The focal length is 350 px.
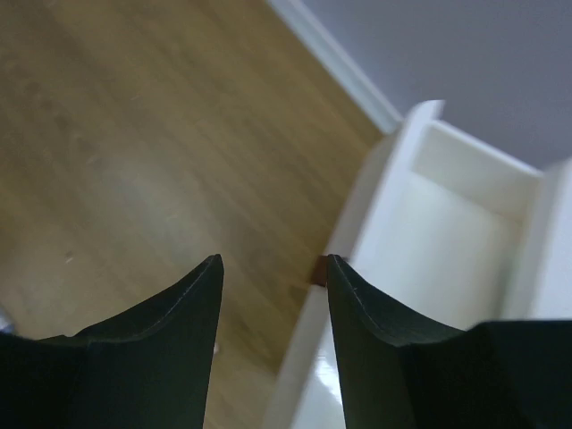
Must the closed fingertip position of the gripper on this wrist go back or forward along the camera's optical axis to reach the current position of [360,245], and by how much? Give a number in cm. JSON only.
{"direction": "forward", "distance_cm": 5.7}

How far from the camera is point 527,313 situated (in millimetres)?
200

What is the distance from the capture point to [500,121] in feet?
1.29

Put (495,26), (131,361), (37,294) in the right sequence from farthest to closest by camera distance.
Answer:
(37,294), (495,26), (131,361)

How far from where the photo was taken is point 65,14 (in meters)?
0.43

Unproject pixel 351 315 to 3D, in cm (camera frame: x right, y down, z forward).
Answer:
(1.6, 2.6, 9.0)

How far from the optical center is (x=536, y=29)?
307 mm

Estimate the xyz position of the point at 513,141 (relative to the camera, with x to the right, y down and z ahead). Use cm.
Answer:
(25.8, -8.6, 39.8)

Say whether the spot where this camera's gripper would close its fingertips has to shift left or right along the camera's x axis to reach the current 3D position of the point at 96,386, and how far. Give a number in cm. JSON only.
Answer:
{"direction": "left", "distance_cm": 2.4}

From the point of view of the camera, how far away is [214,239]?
413 millimetres

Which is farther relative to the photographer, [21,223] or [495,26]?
[21,223]

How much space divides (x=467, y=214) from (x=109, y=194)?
374mm

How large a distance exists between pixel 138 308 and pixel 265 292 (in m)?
0.33

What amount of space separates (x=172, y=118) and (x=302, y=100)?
169 mm

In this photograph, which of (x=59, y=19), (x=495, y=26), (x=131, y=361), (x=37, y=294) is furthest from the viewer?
(x=59, y=19)

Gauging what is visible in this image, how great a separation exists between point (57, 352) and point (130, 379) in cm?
2.2

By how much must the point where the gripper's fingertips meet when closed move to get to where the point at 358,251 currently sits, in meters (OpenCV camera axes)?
(0.047, 0.001, 0.055)

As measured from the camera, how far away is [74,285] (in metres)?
0.38

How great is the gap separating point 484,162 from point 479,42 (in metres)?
0.18

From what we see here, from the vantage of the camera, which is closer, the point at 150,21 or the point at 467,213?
the point at 467,213

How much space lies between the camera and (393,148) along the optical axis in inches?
9.03

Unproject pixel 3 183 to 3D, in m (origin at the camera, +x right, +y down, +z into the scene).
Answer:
(-0.313, -0.036, 0.380)

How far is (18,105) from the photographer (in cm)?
39.8

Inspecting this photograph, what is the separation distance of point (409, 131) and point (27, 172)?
0.40m

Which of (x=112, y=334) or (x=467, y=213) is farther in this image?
(x=467, y=213)

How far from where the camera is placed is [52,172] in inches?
15.44

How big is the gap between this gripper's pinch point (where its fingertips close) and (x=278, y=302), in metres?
0.28
